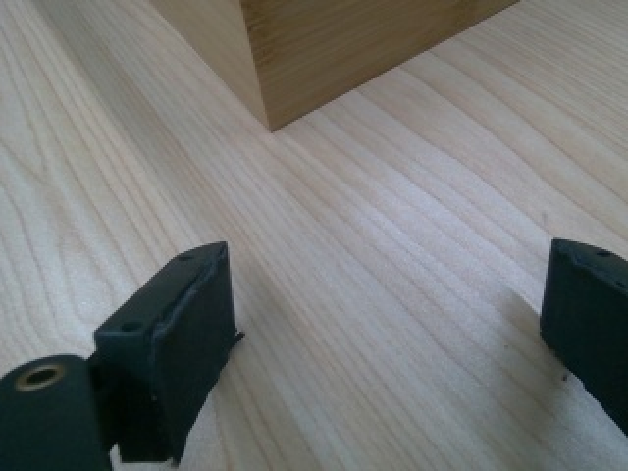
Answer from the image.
<question>What's the difference between how far the spot at 477,38 is and how far the spot at 572,118 is from the camera?
A. 0.4 inches
B. 0.2 inches
C. 0.9 inches
D. 1.7 inches</question>
<answer>C</answer>
<question>What's the difference between how far the spot at 118,59 is and how far the spot at 479,285 is from the camera?
A. 2.1 inches
B. 3.1 inches
C. 4.5 inches
D. 6.7 inches</question>
<answer>A</answer>
<question>Tell me the distance from the camera to the spot at 485,34.
A. 6.0 inches
B. 13.9 inches
C. 21.3 inches
D. 9.1 inches</question>
<answer>A</answer>
<question>The spot at 477,38 and the spot at 479,285: distance?
A. 6.5 inches
B. 3.9 inches</question>
<answer>B</answer>
<question>How far is the spot at 171,395 from me, looking through this camera?
A. 2.5 inches
B. 1.7 inches</question>
<answer>A</answer>
<question>Is the spot at 360,71 in excess of 3 inches from the lens?
A. Yes
B. No</question>
<answer>A</answer>
